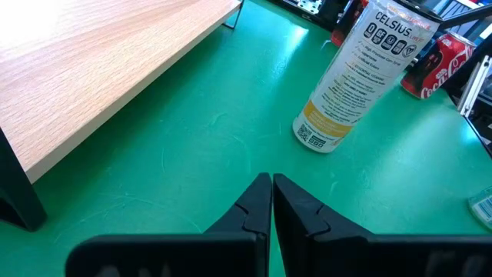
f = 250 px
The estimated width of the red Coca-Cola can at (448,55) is 6 centimetres.
